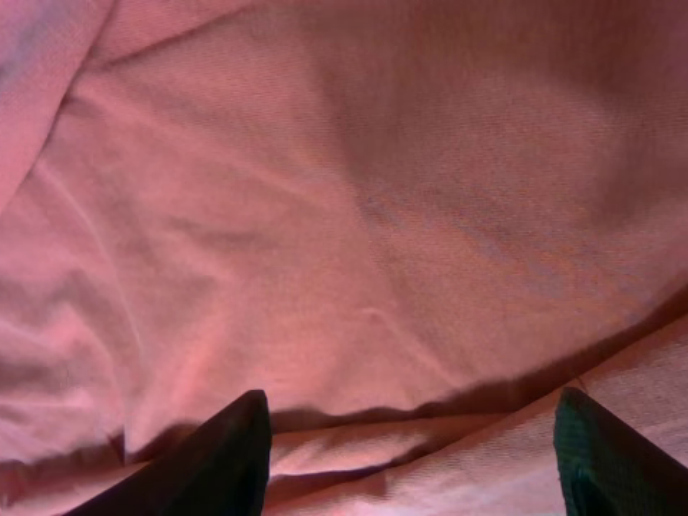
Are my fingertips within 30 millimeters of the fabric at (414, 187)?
No.

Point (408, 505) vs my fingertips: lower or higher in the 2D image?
Lower.

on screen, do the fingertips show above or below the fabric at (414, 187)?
Below.

